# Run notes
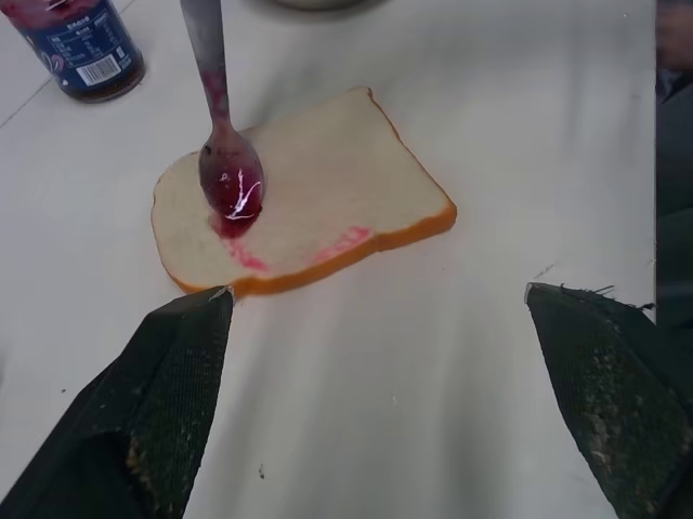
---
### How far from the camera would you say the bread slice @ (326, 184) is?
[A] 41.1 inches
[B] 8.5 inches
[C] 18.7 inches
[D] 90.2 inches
[B]

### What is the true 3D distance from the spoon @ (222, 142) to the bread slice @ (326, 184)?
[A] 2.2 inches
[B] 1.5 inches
[A]

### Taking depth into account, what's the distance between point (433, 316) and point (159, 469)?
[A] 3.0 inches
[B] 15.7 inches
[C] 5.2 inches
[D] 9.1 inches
[C]

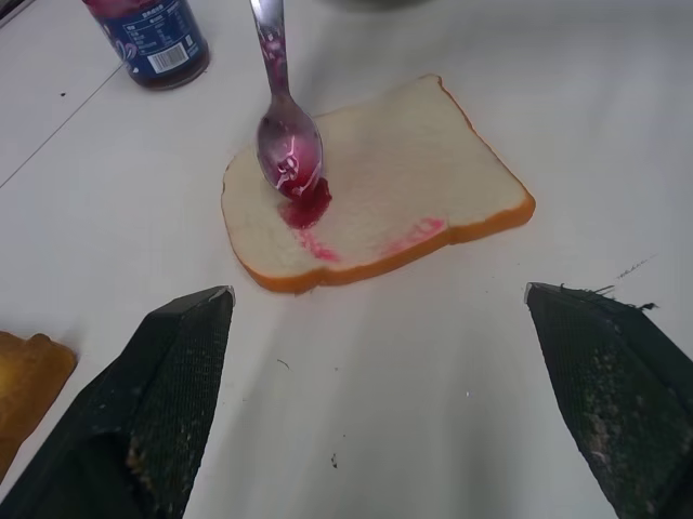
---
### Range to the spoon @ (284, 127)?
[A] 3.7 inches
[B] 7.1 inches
[B]

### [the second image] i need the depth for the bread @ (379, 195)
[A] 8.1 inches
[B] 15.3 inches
[A]

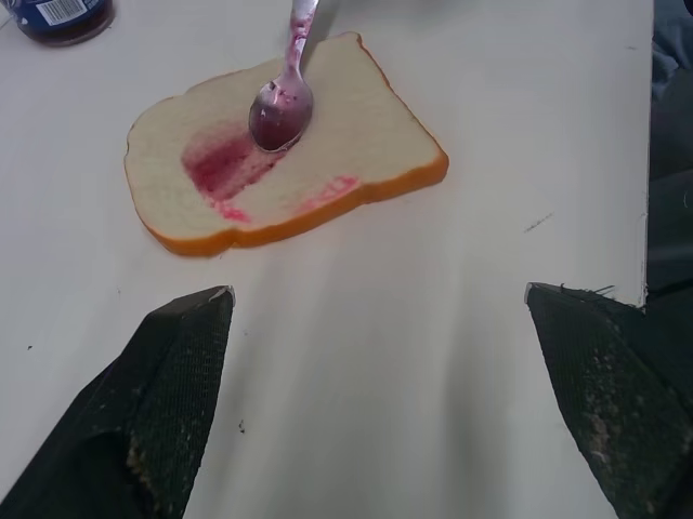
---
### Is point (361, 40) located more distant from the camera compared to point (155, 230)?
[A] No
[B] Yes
[B]

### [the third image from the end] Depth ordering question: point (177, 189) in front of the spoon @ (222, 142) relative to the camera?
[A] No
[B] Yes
[A]

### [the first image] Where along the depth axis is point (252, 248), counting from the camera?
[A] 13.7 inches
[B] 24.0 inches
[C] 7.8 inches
[C]

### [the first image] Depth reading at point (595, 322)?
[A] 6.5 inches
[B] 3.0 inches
[B]

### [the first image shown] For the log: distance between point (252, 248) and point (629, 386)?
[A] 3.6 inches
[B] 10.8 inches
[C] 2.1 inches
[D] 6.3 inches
[D]

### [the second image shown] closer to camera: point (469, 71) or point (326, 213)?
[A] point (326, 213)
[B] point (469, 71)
[A]

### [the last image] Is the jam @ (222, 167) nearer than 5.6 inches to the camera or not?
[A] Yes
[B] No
[B]

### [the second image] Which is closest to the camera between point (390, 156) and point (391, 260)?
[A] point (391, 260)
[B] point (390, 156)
[A]

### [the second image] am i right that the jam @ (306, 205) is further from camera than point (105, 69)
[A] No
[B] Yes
[A]

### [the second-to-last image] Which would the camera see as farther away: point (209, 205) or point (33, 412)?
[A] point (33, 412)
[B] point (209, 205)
[B]

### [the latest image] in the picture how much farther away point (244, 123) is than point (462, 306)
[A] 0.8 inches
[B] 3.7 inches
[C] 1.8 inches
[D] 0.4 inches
[C]

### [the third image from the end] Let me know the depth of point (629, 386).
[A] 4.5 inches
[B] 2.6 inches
[B]

